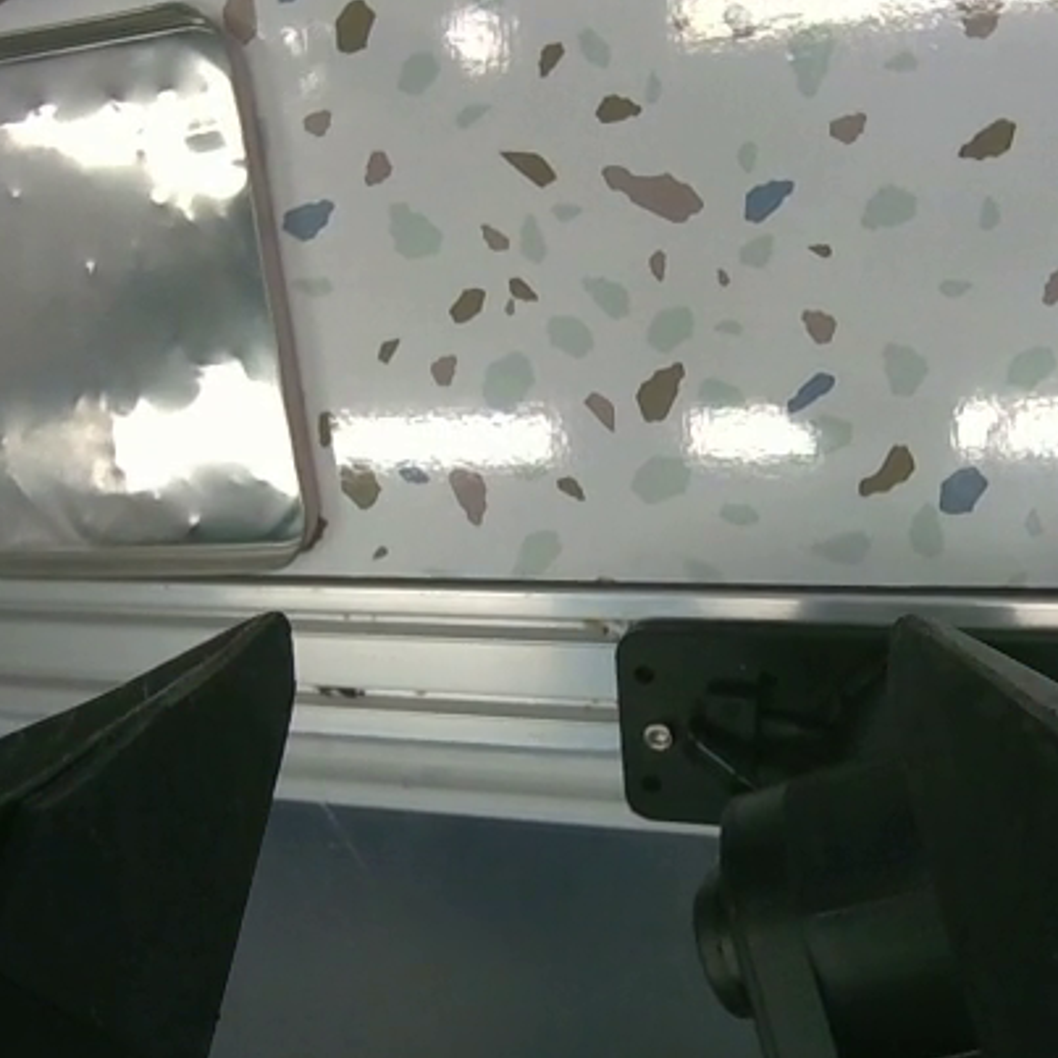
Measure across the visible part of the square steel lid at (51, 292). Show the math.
True size ≈ 19.2 cm
Opposite edges: (5, 34), (103, 574)
Apparent size = √((103 − 5)² + (574 − 34)²) = 549 px
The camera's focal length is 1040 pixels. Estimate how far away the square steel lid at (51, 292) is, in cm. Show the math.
Distance from the camera = focal length × true size ÷ apparent size = 1040 × 19.2 ÷ 549 = 36.4 cm
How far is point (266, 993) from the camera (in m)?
0.431
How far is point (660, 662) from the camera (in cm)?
33.8
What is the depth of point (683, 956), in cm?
37.4
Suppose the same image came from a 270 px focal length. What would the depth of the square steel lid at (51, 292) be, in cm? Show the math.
Distance from the camera = focal length × true size ÷ apparent size = 270 × 19.2 ÷ 549 = 9.4 cm
